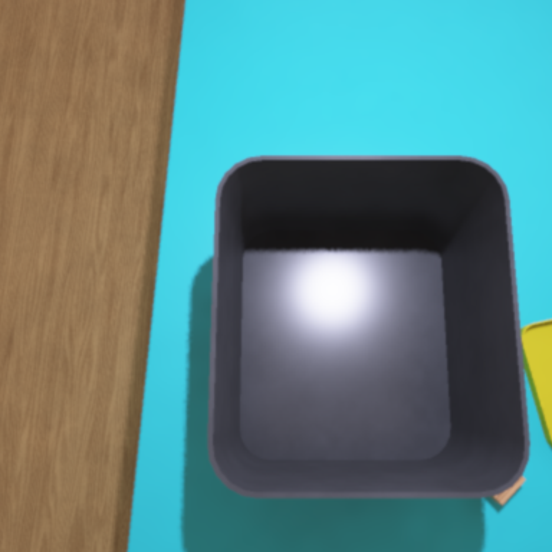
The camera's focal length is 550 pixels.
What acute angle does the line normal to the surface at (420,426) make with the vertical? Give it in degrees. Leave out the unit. 0
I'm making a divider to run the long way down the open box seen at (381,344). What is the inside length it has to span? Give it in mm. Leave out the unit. 260
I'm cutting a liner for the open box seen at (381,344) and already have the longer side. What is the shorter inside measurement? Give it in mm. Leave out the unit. 233
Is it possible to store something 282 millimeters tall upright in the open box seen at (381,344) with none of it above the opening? no
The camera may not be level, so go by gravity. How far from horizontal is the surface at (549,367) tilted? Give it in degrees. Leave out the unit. 0
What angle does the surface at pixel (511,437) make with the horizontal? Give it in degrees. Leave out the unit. 90
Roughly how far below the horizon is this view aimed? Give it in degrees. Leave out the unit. 78
